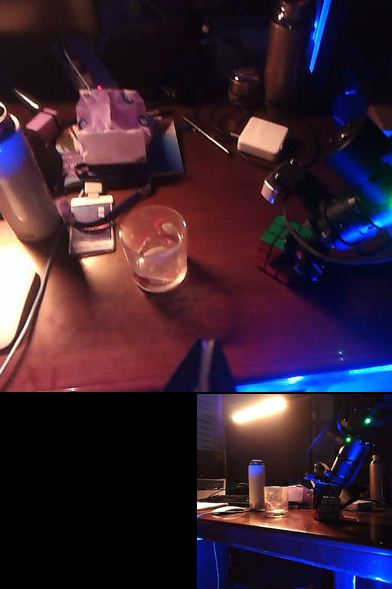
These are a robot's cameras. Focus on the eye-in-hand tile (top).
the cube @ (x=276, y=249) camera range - 48.1 centimetres
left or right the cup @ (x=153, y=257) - left
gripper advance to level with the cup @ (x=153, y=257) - 28.7 centimetres
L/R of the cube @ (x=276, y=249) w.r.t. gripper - right
